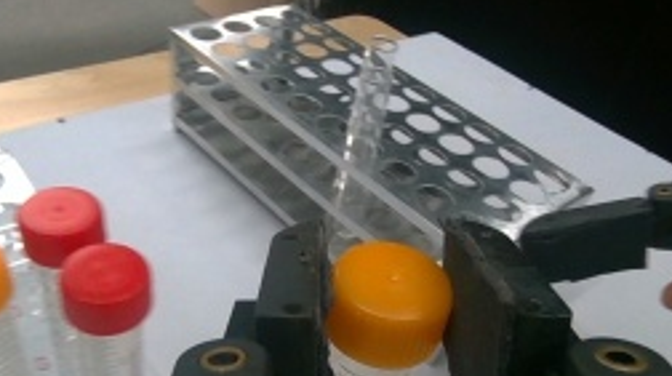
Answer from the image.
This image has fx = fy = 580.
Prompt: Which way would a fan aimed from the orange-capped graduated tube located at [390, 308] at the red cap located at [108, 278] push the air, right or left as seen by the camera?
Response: Left.

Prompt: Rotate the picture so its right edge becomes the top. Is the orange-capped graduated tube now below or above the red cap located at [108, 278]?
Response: Above.

